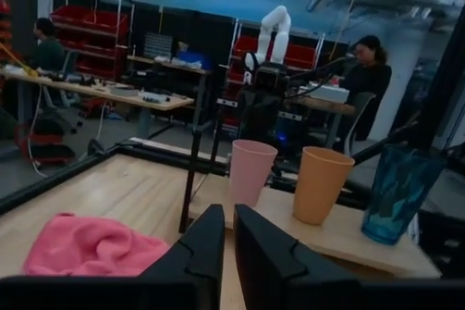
Operator: What's the approach-axis offset to the pink cloth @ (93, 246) from the fingertips in inches? Leave out the unit.
Robot: 9.7
Operator: What's the approach-axis offset to the pink cup from the fingertips in inches? Leave out the unit.
Robot: 15.2
Operator: From the wrist camera view, is the pink cloth on the gripper's left side? True or false?
Robot: True
Operator: Left or right: where is the pink cup relative to the jaws?
Robot: right
Operator: In the wrist camera image, does the gripper need to move up or down to point straight at the pink cloth?
Robot: down
